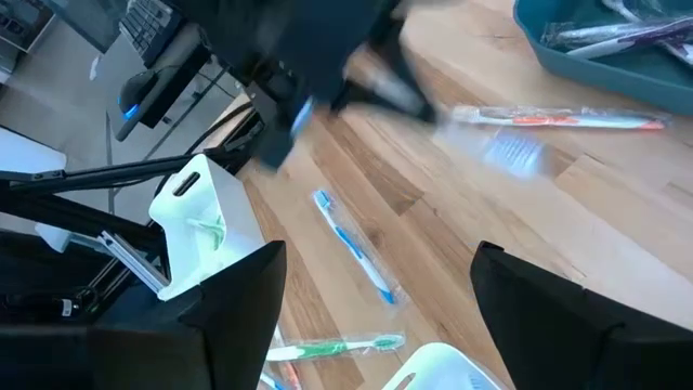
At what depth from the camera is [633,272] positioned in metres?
0.269

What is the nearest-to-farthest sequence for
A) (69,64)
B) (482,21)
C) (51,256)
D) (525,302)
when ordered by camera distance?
1. (525,302)
2. (482,21)
3. (51,256)
4. (69,64)

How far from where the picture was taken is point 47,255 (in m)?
1.230

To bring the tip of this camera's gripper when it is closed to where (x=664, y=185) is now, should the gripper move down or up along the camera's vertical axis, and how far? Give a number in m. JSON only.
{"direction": "up", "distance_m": 0.028}

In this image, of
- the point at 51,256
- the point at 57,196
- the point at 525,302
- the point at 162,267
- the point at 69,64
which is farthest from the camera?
the point at 69,64

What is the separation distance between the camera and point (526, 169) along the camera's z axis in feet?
1.129

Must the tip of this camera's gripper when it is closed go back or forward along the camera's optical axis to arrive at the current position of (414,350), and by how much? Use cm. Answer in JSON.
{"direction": "forward", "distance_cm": 22.6}

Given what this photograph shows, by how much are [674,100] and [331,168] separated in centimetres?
35.4

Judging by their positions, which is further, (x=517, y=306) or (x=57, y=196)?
(x=57, y=196)

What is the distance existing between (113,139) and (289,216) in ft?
11.830

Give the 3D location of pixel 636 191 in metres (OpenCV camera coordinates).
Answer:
(0.239, -0.005, 0.288)

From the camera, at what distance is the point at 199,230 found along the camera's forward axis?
1.894 feet

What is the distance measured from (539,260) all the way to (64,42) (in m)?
6.210

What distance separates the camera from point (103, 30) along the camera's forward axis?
9.883ft

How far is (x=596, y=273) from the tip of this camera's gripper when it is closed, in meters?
0.261

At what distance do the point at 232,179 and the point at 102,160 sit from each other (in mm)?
3452

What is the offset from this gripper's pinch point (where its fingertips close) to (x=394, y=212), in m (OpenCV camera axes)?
(0.044, 0.000, 0.299)

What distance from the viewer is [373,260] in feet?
1.307

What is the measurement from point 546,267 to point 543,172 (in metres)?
0.091

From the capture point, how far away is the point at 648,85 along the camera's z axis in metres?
0.277

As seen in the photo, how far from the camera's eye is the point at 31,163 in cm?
345.9

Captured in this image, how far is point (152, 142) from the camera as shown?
2.856m

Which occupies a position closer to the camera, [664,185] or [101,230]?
[664,185]

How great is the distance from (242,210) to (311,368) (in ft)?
0.782

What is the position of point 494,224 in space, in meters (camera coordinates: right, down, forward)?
(0.143, 0.027, 0.341)

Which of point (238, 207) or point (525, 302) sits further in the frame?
point (238, 207)

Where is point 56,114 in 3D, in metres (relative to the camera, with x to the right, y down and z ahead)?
(-3.754, -1.073, 4.503)
